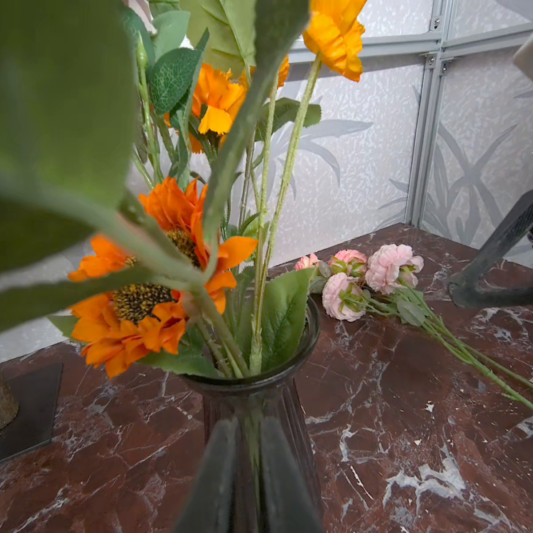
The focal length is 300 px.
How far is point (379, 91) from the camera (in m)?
0.669
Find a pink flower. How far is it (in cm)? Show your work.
Pixel: (342, 287)
Endpoints: (331, 276), (354, 319)
Size in pixels = √((354 - 331)² + (319 - 276)²) = 49 px
Physical size ≈ 7.6 cm
Depth = focal length · physical size / size in pixels = 300 · 7.6 / 49 = 46.5 cm
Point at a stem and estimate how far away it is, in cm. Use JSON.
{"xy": [256, 358], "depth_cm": 20.2}
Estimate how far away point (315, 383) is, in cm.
40.1
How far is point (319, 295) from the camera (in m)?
0.566
